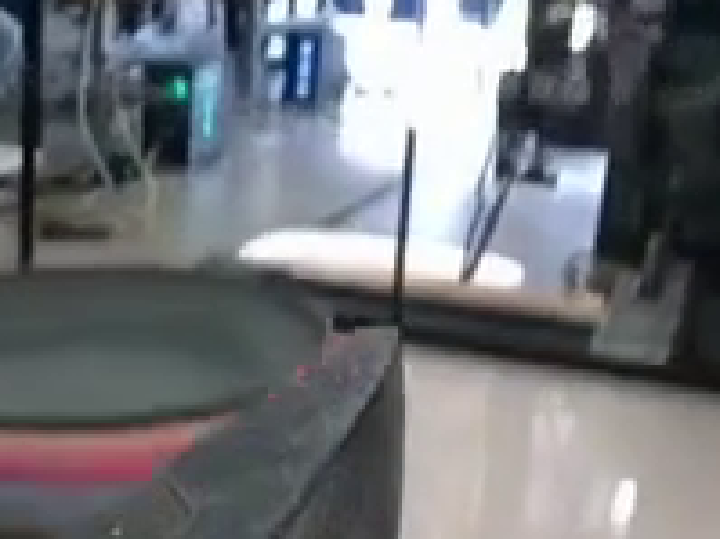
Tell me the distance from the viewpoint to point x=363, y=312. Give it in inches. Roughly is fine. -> 32in
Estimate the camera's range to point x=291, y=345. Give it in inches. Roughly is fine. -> 20in
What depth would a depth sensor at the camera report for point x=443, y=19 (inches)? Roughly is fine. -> 194in
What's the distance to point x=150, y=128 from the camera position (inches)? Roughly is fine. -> 186in
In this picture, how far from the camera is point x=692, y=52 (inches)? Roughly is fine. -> 22in
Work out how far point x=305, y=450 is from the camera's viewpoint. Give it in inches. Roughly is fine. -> 3in
